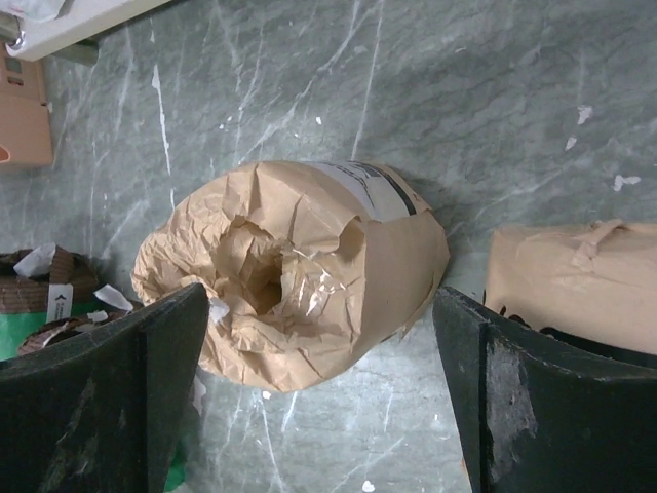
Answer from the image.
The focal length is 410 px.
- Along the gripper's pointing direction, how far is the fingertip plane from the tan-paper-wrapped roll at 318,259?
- 0.015 m ahead.
